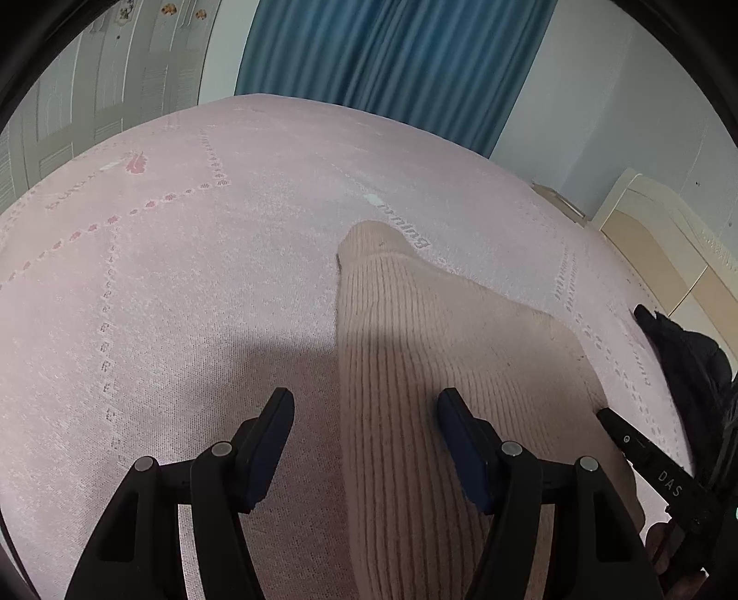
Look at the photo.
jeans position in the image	jeans not found
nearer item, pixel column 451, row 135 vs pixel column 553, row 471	pixel column 553, row 471
